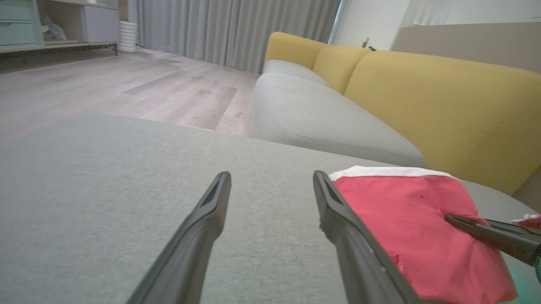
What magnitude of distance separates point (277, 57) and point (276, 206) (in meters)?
2.810

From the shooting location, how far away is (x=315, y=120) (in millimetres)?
663

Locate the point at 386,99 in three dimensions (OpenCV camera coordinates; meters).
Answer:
(0.606, -0.321, 1.065)

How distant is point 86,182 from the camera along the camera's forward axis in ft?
0.703

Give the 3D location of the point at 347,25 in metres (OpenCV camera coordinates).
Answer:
(0.999, -1.753, 2.621)

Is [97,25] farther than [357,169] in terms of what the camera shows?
Yes

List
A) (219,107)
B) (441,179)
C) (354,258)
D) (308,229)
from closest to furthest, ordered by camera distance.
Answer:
(354,258) < (308,229) < (441,179) < (219,107)

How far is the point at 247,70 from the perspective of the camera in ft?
11.358

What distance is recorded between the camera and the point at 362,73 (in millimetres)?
1391

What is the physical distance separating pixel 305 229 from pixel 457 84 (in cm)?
85.0

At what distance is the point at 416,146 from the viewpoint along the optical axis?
809mm

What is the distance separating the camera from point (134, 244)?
0.554ft

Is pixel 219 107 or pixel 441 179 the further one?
pixel 219 107

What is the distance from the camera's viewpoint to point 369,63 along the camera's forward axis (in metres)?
1.335

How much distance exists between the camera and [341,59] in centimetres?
177.3

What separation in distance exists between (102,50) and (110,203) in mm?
3245

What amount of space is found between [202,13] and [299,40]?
1628 mm

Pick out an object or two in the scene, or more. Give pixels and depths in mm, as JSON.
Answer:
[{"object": "sofa", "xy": [321, 126], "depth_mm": 647}, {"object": "white wall", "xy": [372, 21], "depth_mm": 2009}, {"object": "low cabinet", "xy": [64, 25], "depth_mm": 1751}]
